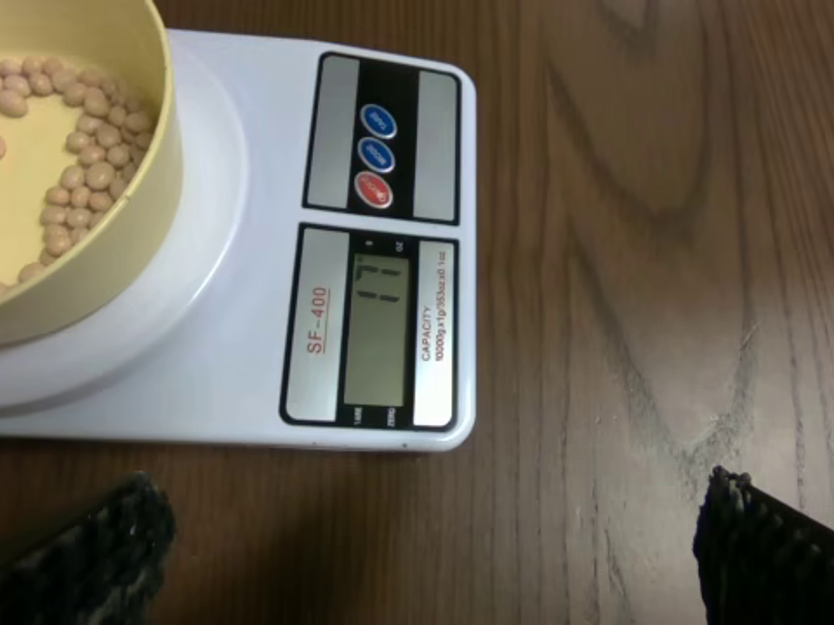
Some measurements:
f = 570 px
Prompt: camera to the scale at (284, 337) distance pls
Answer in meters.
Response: ~0.179 meters

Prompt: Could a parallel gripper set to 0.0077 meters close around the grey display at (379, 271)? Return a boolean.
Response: False

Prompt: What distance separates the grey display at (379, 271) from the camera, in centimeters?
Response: ~19.4 centimeters

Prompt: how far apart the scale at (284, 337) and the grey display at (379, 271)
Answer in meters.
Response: ~0.039 meters

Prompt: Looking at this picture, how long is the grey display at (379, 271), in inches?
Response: ~2.0 inches

